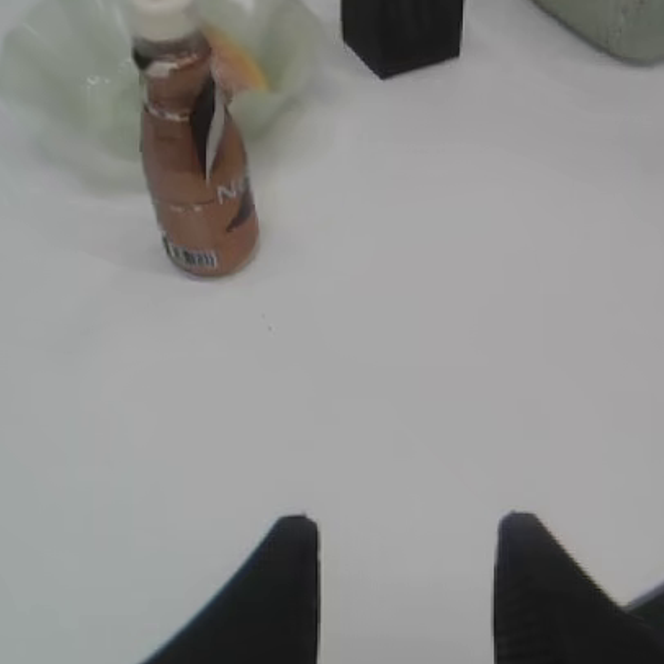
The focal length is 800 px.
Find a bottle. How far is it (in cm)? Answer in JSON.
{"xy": [193, 157], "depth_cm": 42.9}
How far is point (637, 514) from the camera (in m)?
0.399
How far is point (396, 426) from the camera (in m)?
0.430
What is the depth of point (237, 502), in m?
0.402
